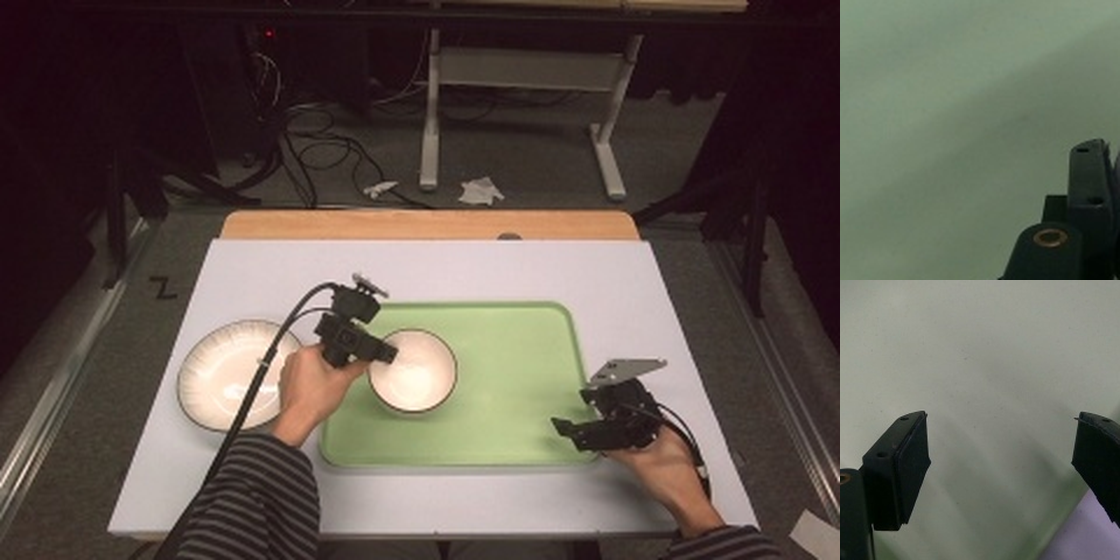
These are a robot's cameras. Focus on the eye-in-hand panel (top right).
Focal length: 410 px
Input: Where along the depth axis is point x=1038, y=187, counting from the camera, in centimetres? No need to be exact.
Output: Approximately 19 cm.
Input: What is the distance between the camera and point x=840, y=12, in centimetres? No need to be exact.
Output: I'd estimate 19 cm.
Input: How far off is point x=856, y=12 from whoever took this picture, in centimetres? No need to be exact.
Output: Somewhere near 20 cm.
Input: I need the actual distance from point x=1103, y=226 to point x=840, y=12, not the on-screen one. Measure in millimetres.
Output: 158 mm
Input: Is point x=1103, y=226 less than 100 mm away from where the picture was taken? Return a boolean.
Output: True
